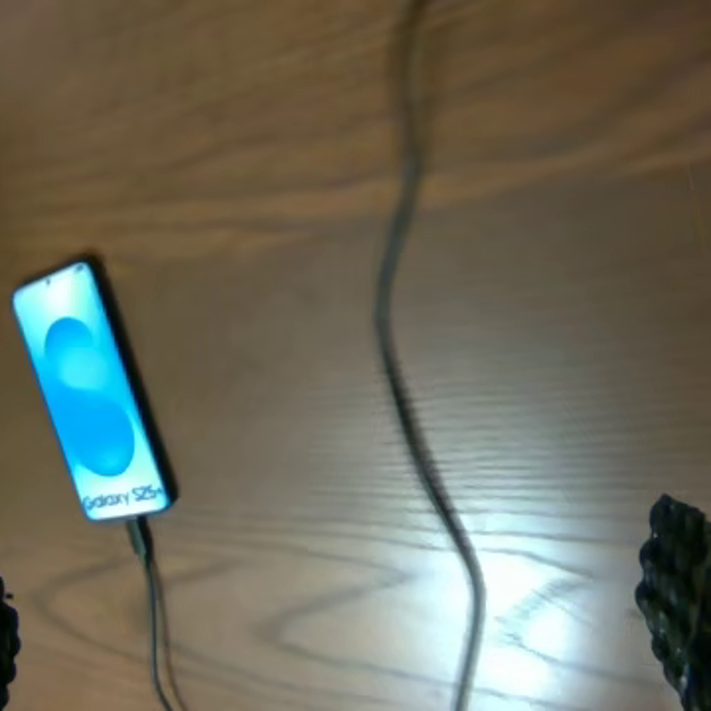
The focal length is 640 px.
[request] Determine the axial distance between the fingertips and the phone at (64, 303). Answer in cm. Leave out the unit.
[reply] 28.8
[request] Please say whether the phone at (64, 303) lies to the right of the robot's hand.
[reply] no
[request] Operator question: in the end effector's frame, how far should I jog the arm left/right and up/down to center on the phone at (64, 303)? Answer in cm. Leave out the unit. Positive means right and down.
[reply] -14.5, 6.1
